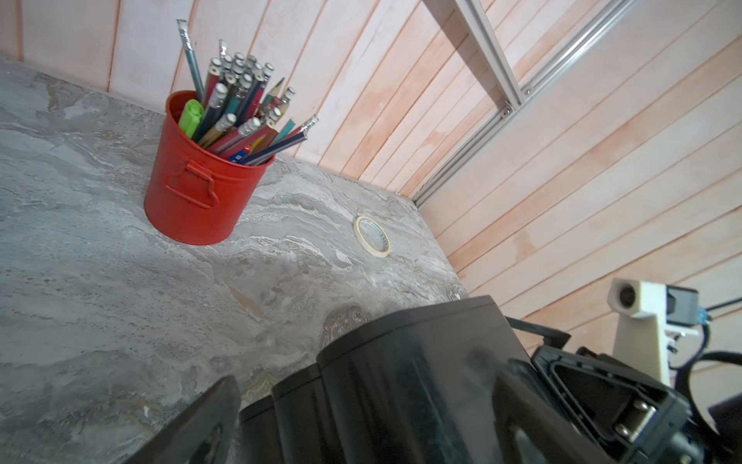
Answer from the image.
Q: Which way is the green marker @ (190, 114) from the hand, and how far along each of the hand's axes in inches?
A: Left by 5.1 in, up by 3.0 in, forward by 5.9 in.
